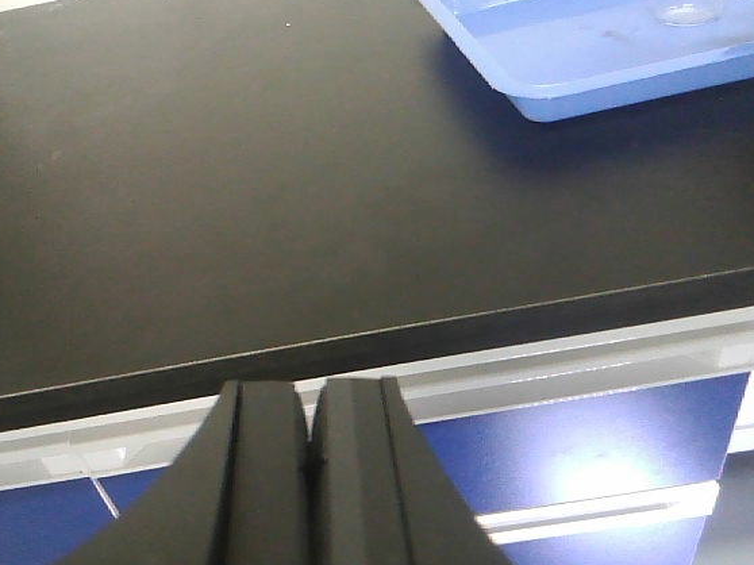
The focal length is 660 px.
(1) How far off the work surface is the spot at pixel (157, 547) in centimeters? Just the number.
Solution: 15
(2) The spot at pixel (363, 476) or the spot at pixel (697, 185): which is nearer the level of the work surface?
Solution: spot at pixel (697, 185)
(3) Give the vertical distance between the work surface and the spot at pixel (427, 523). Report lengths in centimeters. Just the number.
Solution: 14
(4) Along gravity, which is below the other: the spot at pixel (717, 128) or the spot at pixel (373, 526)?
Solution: spot at pixel (717, 128)
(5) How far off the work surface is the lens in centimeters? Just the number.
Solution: 21
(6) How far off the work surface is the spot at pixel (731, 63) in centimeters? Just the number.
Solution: 2
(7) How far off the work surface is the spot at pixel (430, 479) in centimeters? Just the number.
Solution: 14
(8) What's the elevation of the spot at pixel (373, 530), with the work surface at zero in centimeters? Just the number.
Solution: 14
